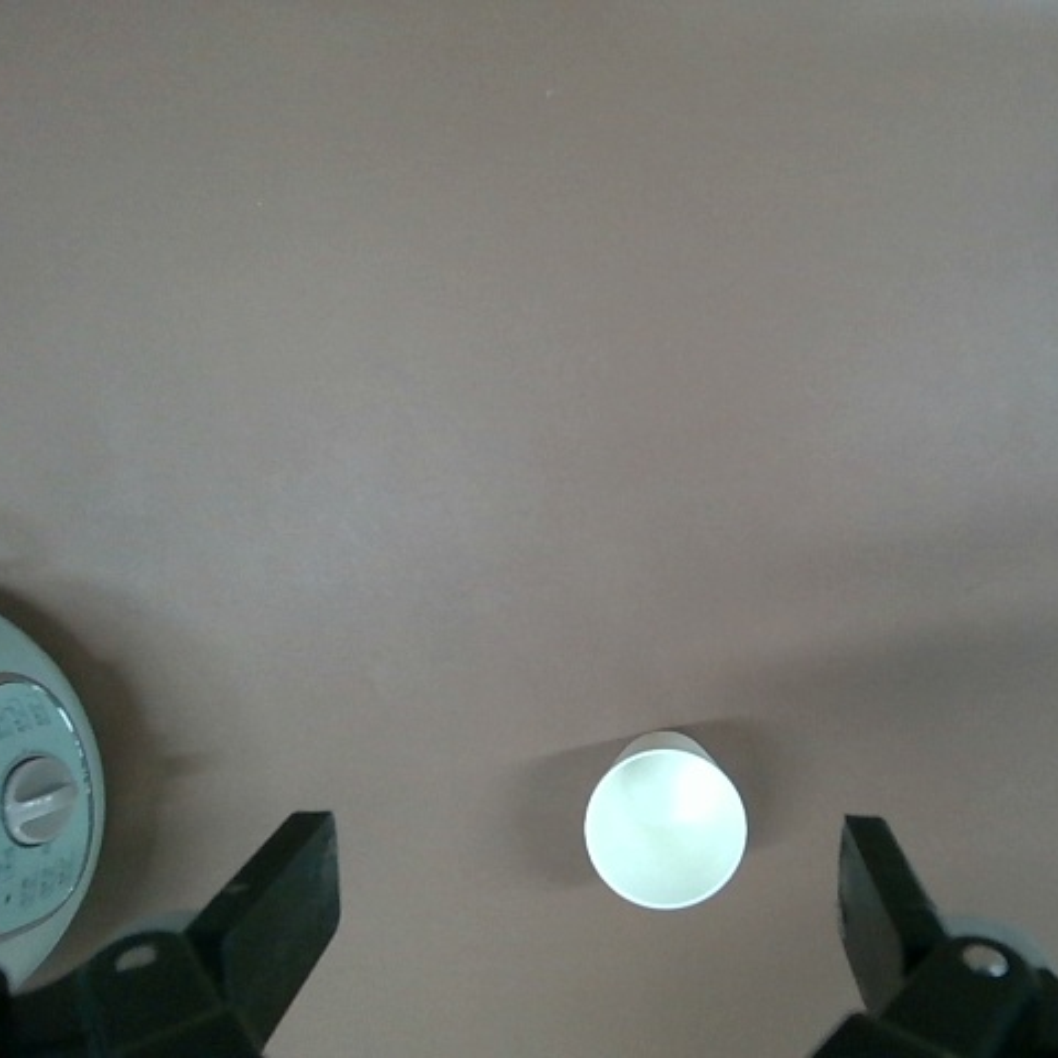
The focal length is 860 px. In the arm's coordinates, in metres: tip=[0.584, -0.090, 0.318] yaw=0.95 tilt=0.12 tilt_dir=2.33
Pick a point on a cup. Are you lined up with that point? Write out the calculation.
Cup: at (666, 865)
Where the gripper would land: (612, 664)
Gap right in the picture ~ 0.027 m
Gap up in the picture ~ -0.096 m
Picture right, in the arm's axes = (cos(yaw), sin(yaw)) = (cos(0.95), sin(0.95)) = (0.582, 0.813)
Picture up, in the arm's axes = (-sin(yaw), cos(yaw)) = (-0.813, 0.582)
Move = gap right * picture right + gap up * picture up = 0.027 * (0.582, 0.813) + (-0.096) * (-0.813, 0.582) = (0.094, -0.034) m
Goal = tip + move = (0.584, -0.090) + (0.094, -0.034) = (0.678, -0.124) m
Length of the move = sqrt(0.094**2 + (-0.034)**2) = 0.100 m
Lined up (within 0.02 m)? 0.100 >= 0.02, so no
